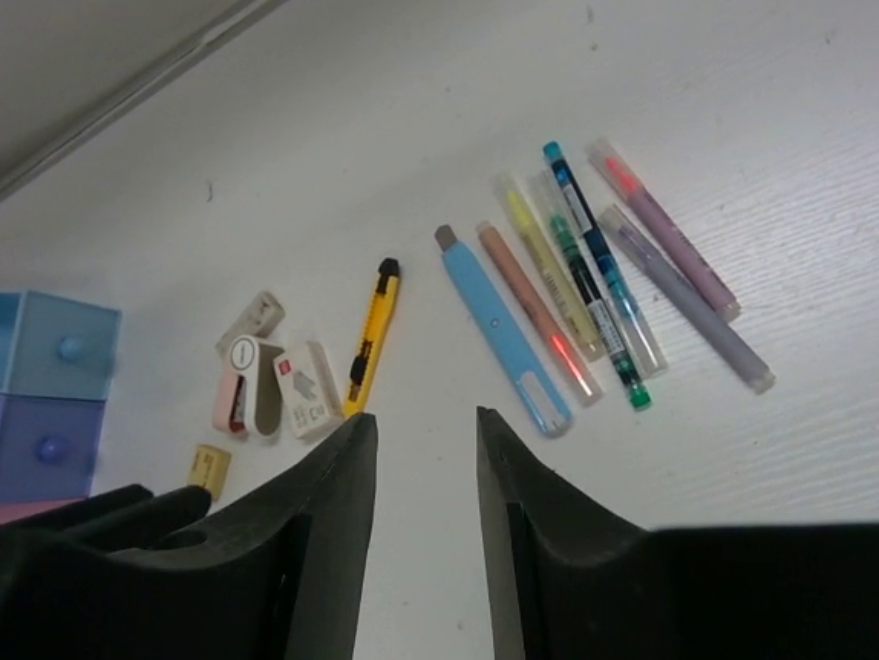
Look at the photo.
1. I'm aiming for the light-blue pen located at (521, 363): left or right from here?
Right
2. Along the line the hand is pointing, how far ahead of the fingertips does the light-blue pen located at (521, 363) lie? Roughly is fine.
About 120 mm
